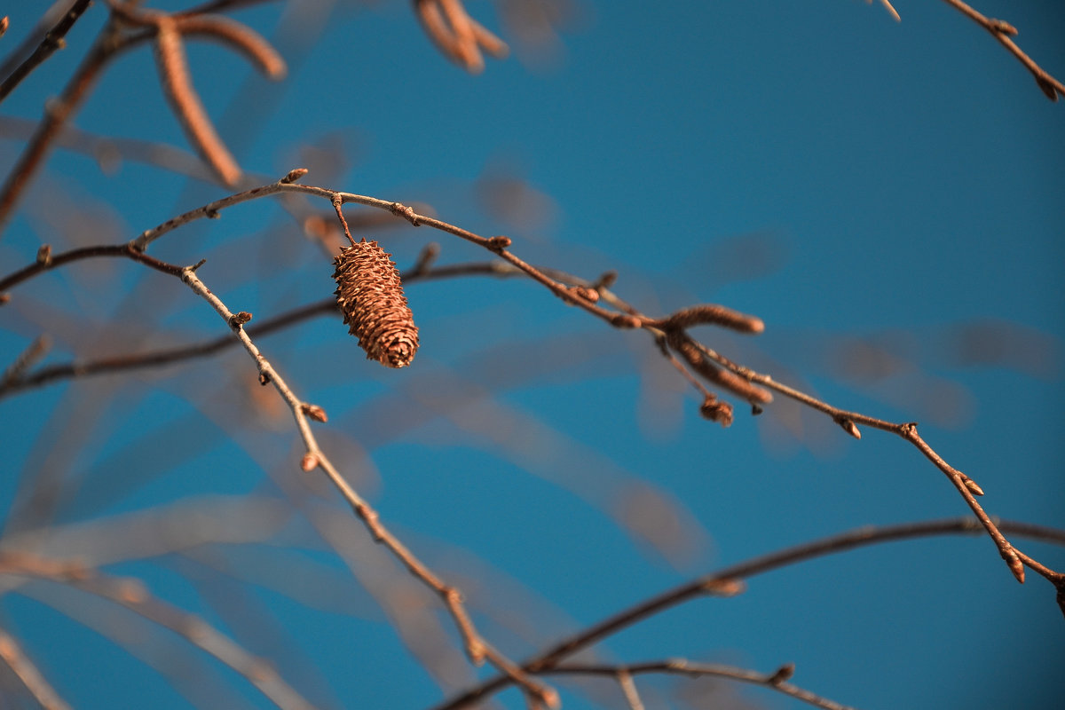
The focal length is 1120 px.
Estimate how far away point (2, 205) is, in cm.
29.8
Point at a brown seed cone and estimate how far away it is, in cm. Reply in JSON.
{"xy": [374, 303], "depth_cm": 22.4}
